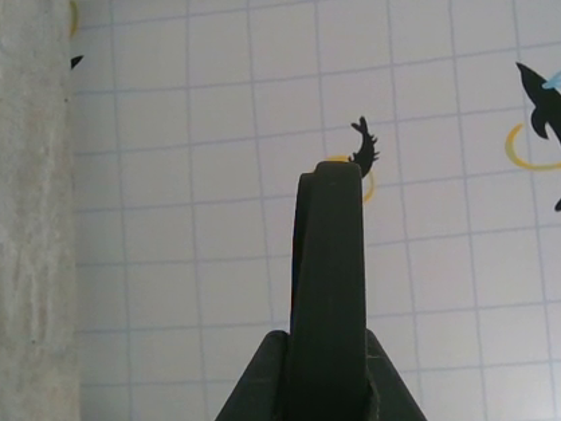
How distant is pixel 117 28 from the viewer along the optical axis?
661 millimetres

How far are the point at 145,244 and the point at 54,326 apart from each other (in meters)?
0.148

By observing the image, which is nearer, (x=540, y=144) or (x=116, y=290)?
(x=540, y=144)

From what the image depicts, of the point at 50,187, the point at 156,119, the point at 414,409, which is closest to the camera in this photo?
the point at 414,409

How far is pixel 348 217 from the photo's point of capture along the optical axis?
0.326 ft

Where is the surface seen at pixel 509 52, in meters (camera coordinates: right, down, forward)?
(0.273, -0.187, 0.599)

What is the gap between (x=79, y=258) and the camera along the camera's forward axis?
2.169ft

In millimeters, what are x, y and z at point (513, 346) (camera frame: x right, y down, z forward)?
(268, 156, 597)

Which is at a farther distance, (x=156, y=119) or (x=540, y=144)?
(x=156, y=119)

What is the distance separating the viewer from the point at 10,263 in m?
0.475

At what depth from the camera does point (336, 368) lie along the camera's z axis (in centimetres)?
7.8

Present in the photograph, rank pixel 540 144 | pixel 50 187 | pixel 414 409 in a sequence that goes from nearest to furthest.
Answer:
1. pixel 414 409
2. pixel 50 187
3. pixel 540 144

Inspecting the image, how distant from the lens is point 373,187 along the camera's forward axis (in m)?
0.619

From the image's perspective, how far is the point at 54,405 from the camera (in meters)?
0.533

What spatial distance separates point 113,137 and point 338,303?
0.623 meters

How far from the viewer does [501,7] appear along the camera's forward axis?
0.601 metres

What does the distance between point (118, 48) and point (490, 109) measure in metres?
0.463

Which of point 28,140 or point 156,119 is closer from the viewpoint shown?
point 28,140

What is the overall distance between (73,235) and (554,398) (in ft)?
1.866

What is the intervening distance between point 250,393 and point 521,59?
2.081 feet

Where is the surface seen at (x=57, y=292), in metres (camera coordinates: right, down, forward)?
(-0.224, 0.082, 0.547)

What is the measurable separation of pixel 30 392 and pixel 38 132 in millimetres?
244

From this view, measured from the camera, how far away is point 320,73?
628 millimetres
